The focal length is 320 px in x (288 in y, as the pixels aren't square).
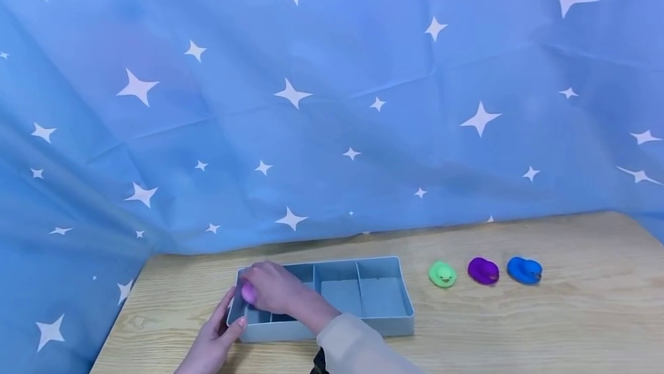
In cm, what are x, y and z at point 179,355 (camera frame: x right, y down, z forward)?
(-25.3, 31.0, 51.3)

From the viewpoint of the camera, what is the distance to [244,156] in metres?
0.558

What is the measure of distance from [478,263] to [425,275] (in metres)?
0.091

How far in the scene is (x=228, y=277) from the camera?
2.117ft

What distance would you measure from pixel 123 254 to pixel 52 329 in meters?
0.185

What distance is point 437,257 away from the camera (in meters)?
0.636

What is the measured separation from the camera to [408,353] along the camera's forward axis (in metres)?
0.508

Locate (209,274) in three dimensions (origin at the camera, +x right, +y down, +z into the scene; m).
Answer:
(-0.258, 0.205, 0.657)

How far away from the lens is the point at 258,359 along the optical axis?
512 mm

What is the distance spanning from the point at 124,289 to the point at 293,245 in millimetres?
369

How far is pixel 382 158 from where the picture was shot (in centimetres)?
58.4

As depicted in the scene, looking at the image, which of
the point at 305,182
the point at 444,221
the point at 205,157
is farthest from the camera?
the point at 444,221

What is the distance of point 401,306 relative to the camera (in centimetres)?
54.4

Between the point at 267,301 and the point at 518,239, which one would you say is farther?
the point at 518,239

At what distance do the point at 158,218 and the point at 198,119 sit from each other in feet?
0.742

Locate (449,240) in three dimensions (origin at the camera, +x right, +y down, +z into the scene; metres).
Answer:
(0.231, 0.117, 0.672)

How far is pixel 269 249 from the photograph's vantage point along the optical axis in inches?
28.52

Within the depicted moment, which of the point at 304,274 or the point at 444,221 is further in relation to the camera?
the point at 444,221

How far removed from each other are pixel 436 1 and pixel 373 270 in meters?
0.467

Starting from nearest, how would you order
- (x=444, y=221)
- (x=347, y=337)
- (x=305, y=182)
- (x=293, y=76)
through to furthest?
(x=347, y=337) → (x=293, y=76) → (x=305, y=182) → (x=444, y=221)

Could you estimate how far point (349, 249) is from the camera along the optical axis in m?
0.667

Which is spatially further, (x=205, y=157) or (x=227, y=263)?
(x=227, y=263)

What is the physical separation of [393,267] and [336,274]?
10.3 centimetres
